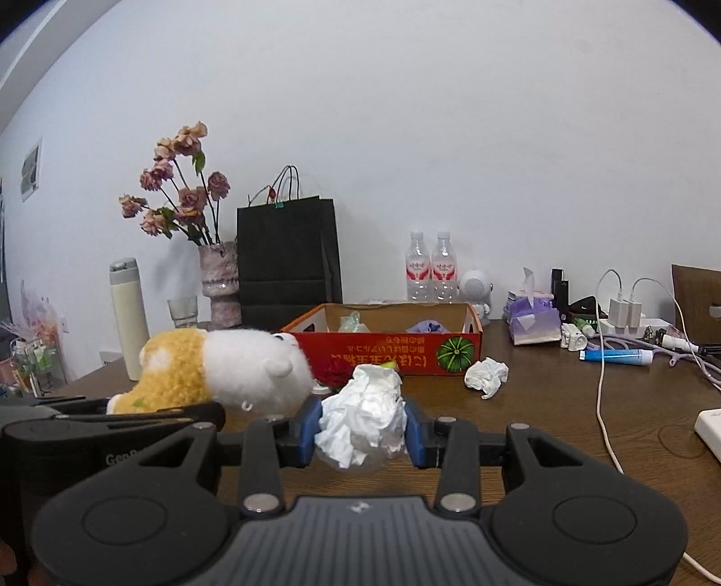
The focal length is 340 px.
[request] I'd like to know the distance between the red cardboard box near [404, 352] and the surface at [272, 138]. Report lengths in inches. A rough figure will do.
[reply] 29
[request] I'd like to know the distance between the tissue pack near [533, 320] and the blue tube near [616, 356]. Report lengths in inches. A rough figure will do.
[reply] 7
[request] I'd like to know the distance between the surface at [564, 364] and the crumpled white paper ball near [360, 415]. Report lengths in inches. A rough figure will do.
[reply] 21
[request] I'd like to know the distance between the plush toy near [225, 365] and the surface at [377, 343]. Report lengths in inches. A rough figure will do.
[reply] 14
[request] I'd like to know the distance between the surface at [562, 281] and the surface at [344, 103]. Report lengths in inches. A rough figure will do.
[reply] 29
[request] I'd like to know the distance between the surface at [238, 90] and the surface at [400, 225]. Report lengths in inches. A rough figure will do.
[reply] 27
